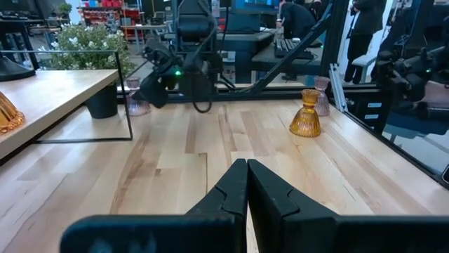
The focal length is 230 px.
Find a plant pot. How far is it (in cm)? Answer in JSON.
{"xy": [102, 105], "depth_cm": 56.3}
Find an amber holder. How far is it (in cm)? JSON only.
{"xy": [11, 116], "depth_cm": 20.3}
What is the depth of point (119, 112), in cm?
60.3
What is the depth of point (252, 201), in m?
0.090
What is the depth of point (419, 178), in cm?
36.5
